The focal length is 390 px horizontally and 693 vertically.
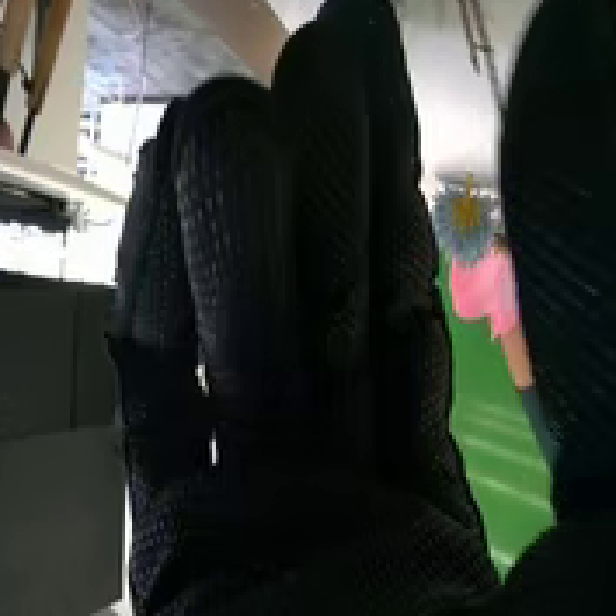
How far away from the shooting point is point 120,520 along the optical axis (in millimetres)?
755

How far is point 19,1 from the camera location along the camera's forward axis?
62.4cm

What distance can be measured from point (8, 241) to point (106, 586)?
0.385 metres

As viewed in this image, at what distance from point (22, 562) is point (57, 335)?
0.207 meters

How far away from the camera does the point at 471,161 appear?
19.5 cm

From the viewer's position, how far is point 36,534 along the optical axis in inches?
25.34

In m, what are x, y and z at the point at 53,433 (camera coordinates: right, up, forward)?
(-0.430, -0.119, 0.660)

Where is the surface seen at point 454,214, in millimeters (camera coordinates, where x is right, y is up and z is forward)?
(83, 30, 223)

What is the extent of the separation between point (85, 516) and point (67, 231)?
0.949ft

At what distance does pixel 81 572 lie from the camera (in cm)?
70.0

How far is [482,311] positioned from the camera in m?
0.284

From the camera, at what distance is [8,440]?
2.004 ft

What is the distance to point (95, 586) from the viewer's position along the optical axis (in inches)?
28.31

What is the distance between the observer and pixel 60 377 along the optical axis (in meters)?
0.668

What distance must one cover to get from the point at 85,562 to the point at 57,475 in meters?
0.107

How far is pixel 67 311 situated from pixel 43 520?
0.198 meters

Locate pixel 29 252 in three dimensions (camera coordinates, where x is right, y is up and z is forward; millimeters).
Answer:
(-461, 52, 639)
